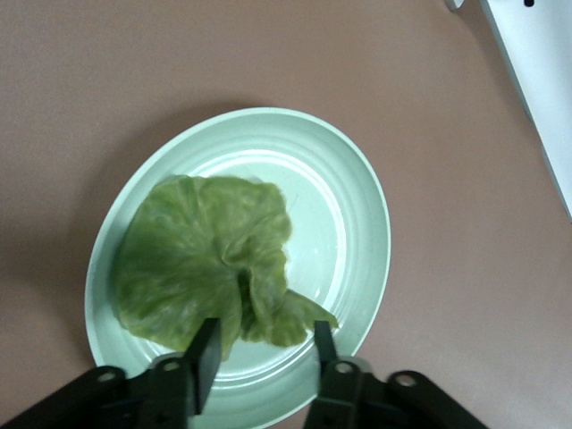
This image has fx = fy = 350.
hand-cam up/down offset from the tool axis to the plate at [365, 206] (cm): up: 6
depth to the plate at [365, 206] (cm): 24
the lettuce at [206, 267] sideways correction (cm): left: 4
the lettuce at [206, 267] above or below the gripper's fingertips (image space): above
